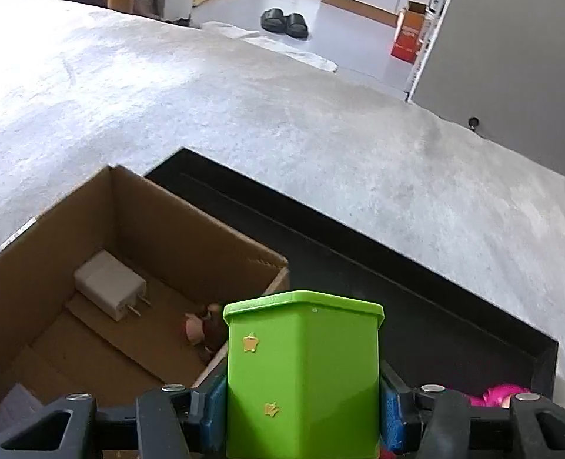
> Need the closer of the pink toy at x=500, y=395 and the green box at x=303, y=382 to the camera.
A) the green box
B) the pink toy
A)
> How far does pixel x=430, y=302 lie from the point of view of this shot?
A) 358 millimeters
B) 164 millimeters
A)
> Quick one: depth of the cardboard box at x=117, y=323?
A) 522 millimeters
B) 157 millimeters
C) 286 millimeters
C)
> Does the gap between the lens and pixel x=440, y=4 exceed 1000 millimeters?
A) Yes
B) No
A)
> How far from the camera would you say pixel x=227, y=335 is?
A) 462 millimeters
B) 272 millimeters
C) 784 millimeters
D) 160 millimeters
B)
